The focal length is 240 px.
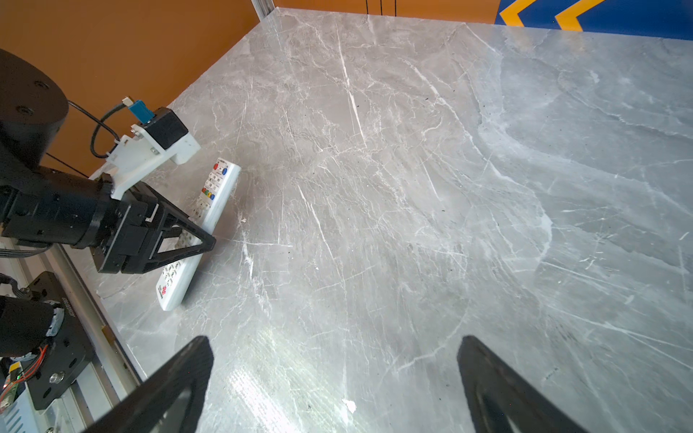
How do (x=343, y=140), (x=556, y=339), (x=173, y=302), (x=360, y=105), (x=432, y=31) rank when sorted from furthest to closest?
1. (x=432, y=31)
2. (x=360, y=105)
3. (x=343, y=140)
4. (x=173, y=302)
5. (x=556, y=339)

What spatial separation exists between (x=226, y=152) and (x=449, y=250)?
1.272 feet

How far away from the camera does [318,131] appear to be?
1.325 ft

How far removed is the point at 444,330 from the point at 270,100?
458 millimetres

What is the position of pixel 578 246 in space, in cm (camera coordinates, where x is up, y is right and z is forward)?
(-3.4, 23.7, 24.0)

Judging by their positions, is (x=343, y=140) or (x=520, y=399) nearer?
(x=520, y=399)

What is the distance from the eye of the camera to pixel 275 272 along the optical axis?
302 mm

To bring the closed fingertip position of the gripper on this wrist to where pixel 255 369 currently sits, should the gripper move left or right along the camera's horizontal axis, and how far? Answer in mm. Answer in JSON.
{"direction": "left", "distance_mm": 86}

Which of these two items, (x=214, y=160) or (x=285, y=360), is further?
(x=214, y=160)

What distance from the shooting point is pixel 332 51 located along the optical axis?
51.1 cm

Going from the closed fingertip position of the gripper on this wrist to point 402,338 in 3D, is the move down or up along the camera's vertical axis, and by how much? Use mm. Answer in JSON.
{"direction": "down", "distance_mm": 68}

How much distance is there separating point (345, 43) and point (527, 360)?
56.4 cm

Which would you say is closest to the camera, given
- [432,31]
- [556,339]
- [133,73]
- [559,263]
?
[556,339]

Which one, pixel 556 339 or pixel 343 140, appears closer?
pixel 556 339

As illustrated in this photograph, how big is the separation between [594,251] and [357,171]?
0.863ft

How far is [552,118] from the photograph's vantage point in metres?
0.315

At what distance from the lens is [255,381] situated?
9.83 inches

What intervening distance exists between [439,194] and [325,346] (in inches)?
8.26

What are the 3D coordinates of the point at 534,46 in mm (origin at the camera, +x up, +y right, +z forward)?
(240, 311, 383)

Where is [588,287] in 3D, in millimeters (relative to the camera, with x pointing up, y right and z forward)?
(-67, 230, 222)

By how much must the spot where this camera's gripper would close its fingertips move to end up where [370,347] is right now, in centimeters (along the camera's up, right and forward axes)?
(-7.7, 3.3, 14.6)

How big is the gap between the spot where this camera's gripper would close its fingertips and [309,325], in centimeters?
18.4

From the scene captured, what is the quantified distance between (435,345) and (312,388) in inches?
4.90

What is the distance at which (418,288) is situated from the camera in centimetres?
25.5

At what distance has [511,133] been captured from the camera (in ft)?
1.042

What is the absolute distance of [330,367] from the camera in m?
0.239

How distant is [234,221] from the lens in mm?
356
